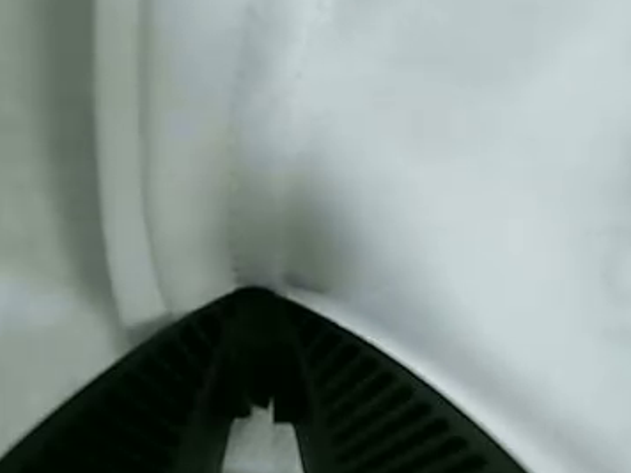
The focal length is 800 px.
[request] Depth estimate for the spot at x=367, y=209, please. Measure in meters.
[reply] 0.146 m
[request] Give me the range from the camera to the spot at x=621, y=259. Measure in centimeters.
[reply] 14.8 cm
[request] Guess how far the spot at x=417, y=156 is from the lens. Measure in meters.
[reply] 0.146 m
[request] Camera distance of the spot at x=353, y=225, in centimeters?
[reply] 14.7 cm
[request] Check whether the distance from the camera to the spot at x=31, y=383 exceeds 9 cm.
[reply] yep
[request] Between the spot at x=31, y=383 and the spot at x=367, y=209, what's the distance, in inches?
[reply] 2.7 in
